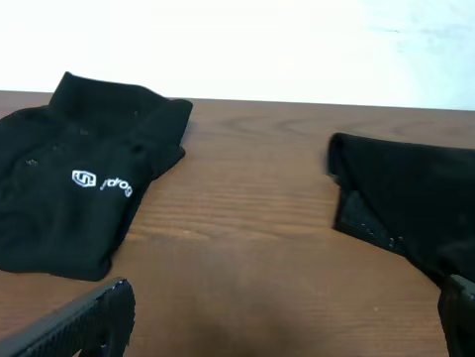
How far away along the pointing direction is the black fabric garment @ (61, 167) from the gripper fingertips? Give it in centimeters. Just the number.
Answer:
23.1
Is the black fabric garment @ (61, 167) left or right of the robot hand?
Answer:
left
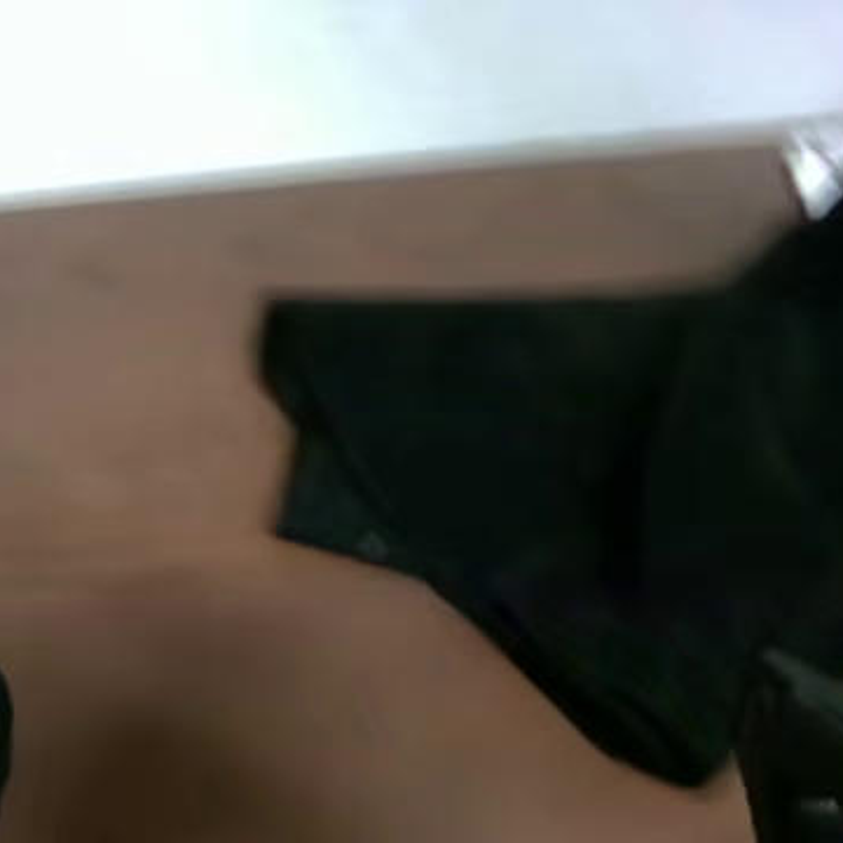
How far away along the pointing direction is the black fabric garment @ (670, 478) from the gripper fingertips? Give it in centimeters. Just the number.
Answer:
26.4
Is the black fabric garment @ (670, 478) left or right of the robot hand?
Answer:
right
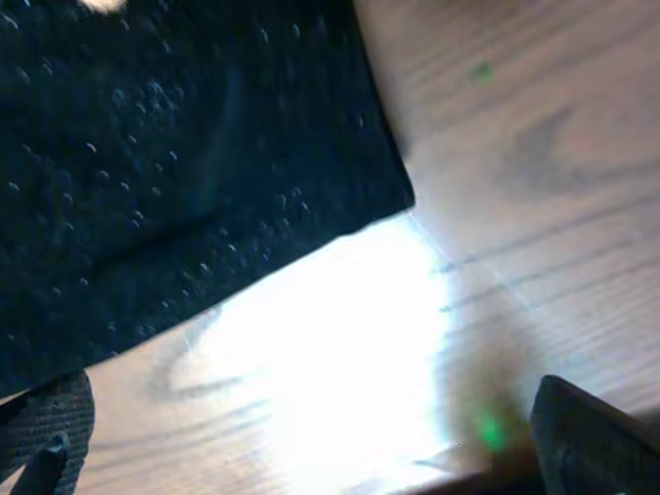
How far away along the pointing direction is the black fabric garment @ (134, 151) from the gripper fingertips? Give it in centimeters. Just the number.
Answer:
13.2
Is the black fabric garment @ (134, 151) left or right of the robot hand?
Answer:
left
